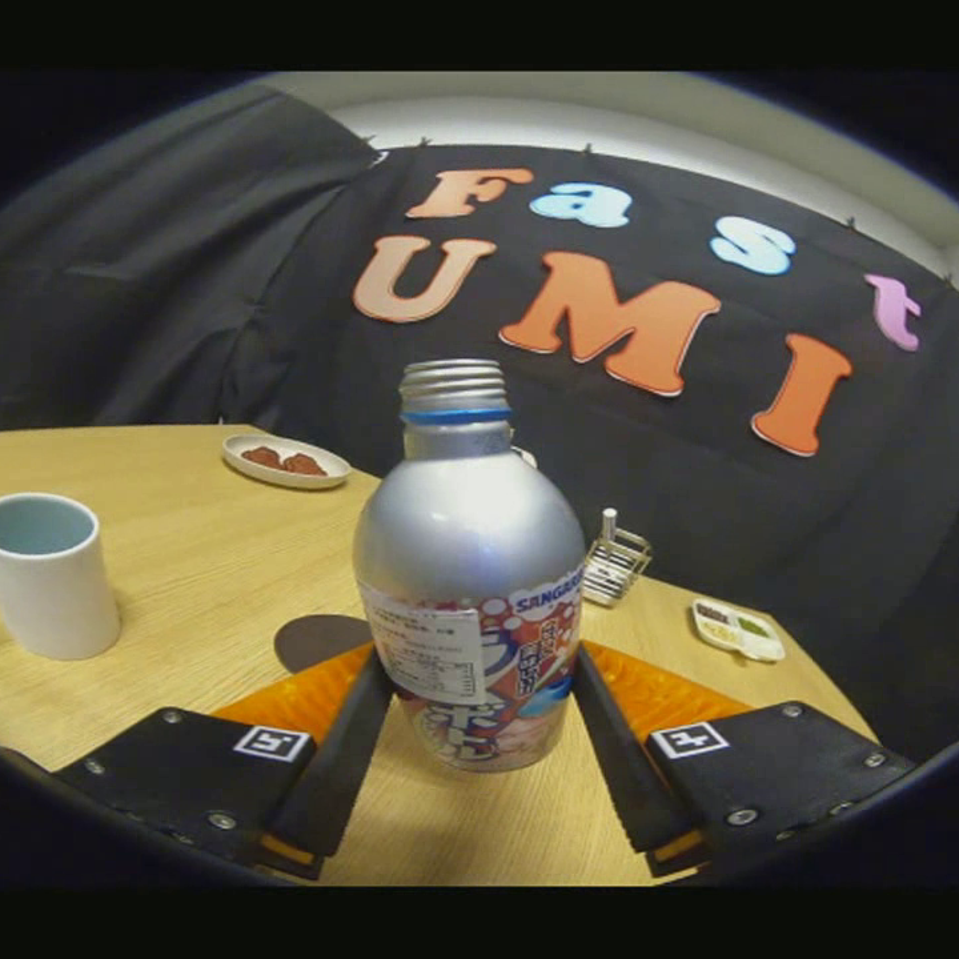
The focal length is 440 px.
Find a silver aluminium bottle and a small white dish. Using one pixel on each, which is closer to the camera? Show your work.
Silver aluminium bottle: at (472, 532), depth ≈ 10.1 cm
Small white dish: at (738, 629), depth ≈ 55.4 cm
Depths: 10.1 < 55.4
Closer: silver aluminium bottle
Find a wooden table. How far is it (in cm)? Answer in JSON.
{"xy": [204, 558], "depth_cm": 32.7}
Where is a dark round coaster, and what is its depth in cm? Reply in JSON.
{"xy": [313, 641], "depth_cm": 28.3}
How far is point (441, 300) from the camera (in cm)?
84.4
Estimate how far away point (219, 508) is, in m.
0.437
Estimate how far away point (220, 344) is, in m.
0.869
